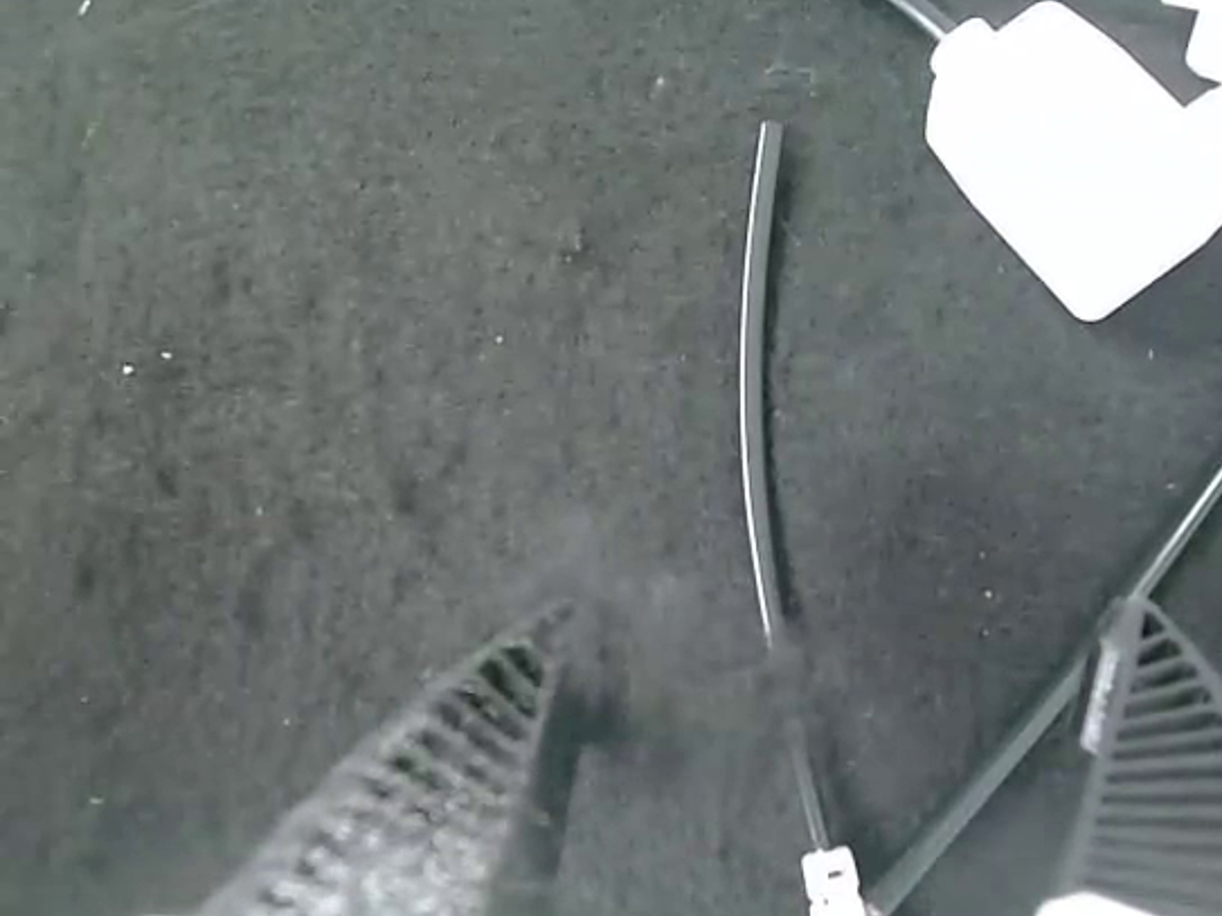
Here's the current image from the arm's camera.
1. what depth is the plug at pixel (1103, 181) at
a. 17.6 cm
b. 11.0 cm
a. 17.6 cm
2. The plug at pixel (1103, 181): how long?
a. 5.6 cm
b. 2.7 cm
a. 5.6 cm
